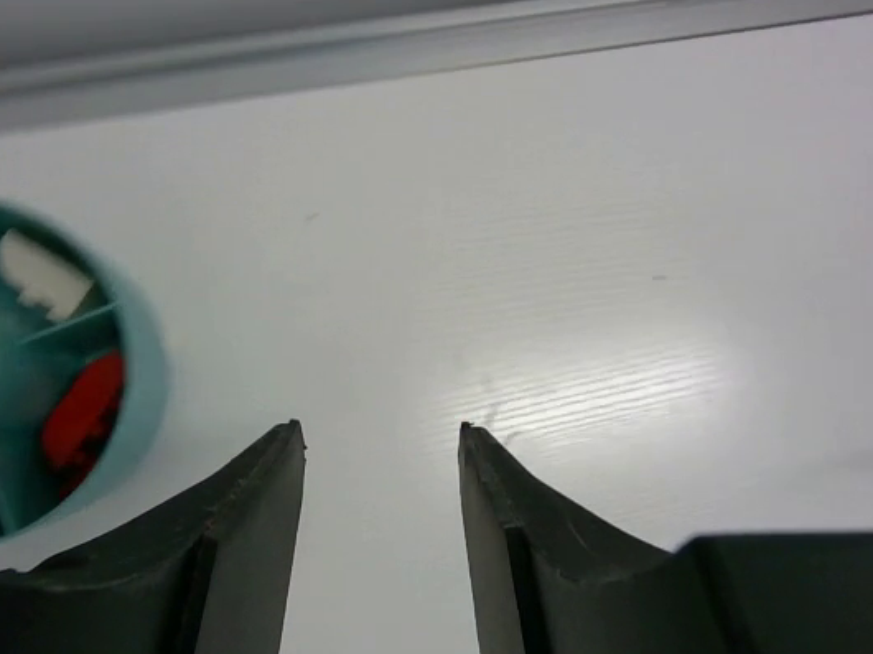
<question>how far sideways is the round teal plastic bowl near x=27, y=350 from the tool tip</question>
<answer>left: 154 millimeters</answer>
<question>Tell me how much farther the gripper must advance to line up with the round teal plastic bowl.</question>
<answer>~98 millimeters</answer>
